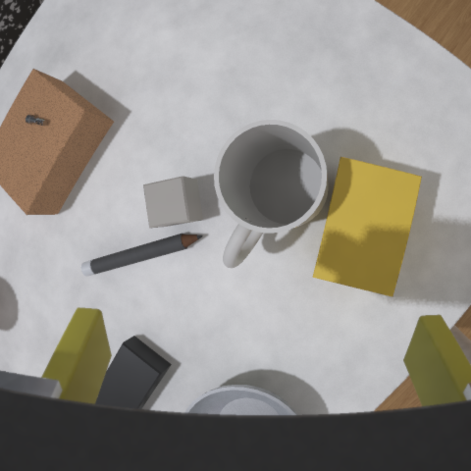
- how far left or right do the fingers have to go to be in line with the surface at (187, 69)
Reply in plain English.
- Roughly 0.057 meters left.
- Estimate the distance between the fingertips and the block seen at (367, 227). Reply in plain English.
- Close to 0.151 meters.
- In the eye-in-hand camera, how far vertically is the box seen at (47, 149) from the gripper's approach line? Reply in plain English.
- Just 0.011 meters up.
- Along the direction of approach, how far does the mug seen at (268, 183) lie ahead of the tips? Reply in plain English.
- Roughly 0.211 meters.
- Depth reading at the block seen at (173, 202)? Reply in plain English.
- 0.311 meters from the camera.
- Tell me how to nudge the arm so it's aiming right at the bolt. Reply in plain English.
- Approximately 0.197 meters left and 0.038 meters up.
